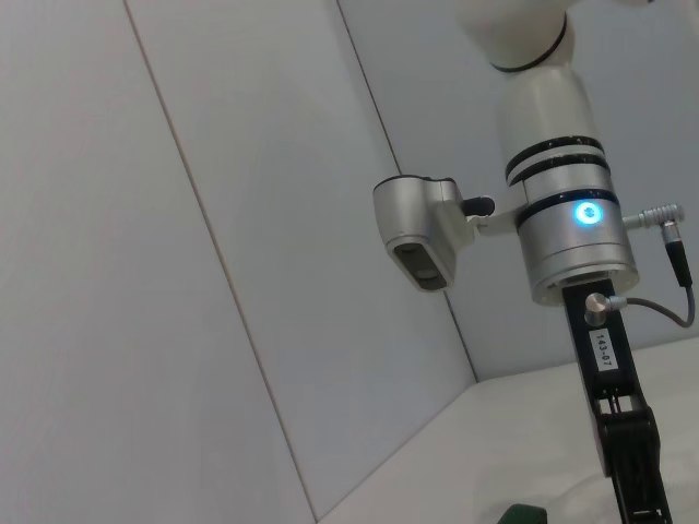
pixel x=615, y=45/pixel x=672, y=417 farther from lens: pixel x=615, y=45
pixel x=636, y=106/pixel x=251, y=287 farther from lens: pixel x=636, y=106
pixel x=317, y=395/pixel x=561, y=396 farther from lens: pixel x=561, y=396
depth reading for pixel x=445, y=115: 0.82 m
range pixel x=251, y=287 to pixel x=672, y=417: 0.39 m
